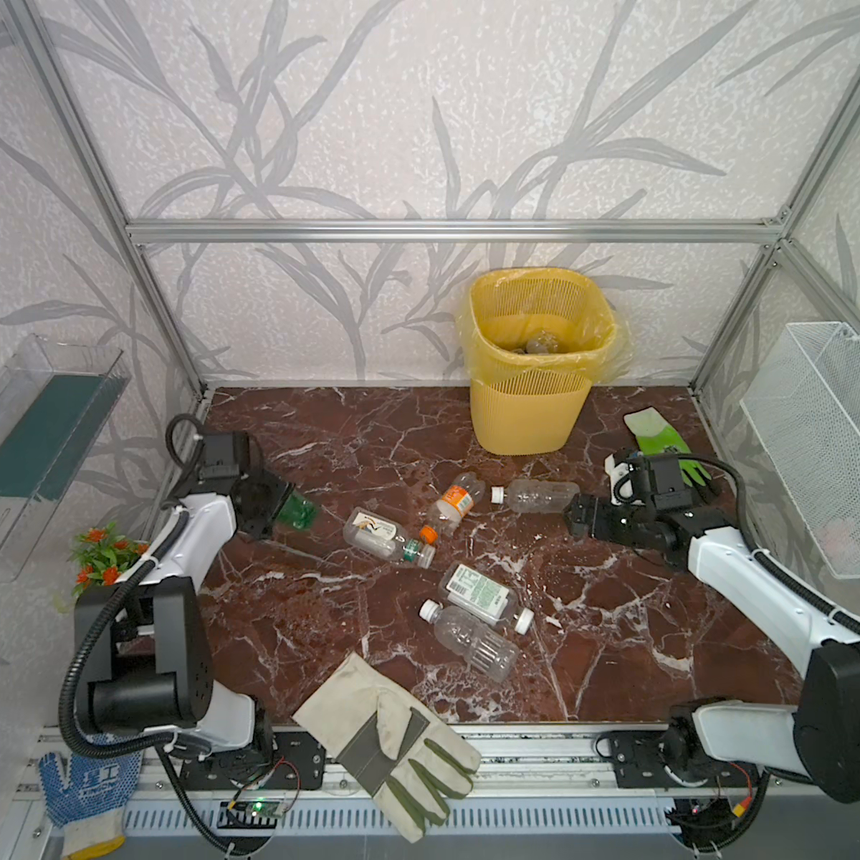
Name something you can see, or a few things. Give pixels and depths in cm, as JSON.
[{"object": "yellow ribbed plastic bin", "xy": [541, 341], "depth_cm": 108.1}, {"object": "yellow bin liner bag", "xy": [512, 319], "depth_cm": 109.7}]
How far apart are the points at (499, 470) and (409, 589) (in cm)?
31.4
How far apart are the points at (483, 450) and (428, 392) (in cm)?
21.2
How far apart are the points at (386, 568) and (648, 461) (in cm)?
49.0
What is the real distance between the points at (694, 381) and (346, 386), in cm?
83.3
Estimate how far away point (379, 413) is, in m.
1.198
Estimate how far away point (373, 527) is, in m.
0.932
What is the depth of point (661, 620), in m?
0.892
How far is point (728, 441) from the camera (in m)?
1.195
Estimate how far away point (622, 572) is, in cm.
94.3
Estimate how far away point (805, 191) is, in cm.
90.3
